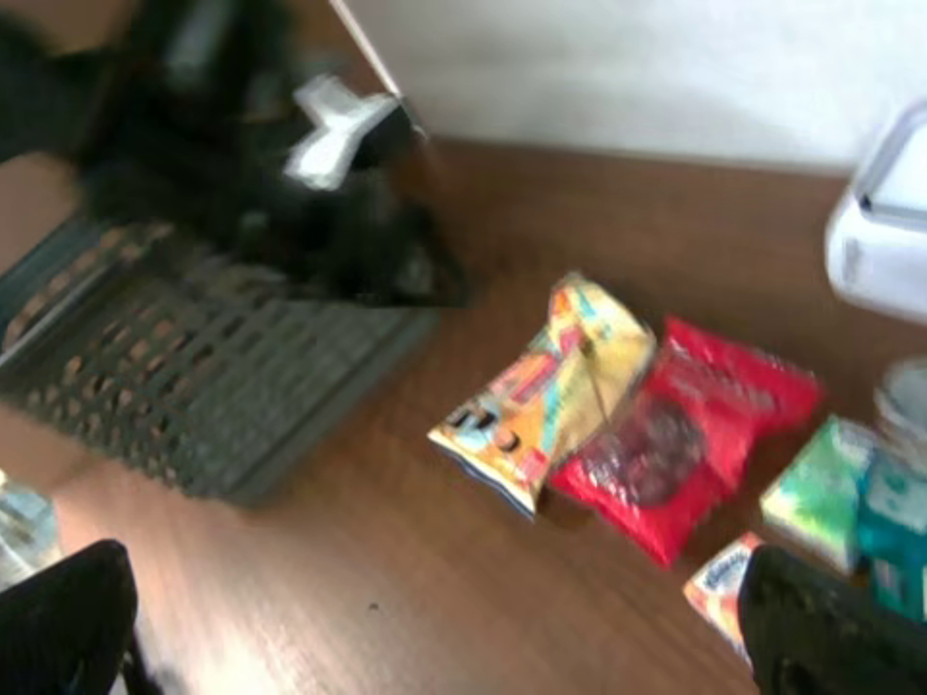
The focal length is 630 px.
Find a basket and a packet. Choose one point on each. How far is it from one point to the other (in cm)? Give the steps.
Basket: pixel (145, 344), depth ≈ 52.9 cm
Packet: pixel (528, 421), depth ≈ 47.5 cm
Gap across the image ≈ 32.1 cm
Depth gap = 52.9 - 47.5 = 5.4 cm
Distance = √(gap across the image² + depth gap²) = √(32.1² + 5.4²) = 32.6 cm
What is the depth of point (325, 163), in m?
0.356
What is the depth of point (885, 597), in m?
0.293
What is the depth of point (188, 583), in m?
0.615
